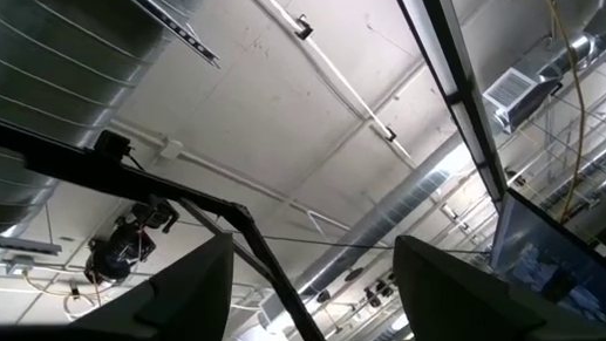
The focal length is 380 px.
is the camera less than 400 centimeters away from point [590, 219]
Nope.

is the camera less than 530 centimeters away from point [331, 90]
Yep.

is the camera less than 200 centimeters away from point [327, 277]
Nope.

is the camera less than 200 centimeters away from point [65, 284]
Nope.

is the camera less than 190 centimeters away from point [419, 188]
Nope.

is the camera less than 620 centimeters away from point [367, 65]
Yep.

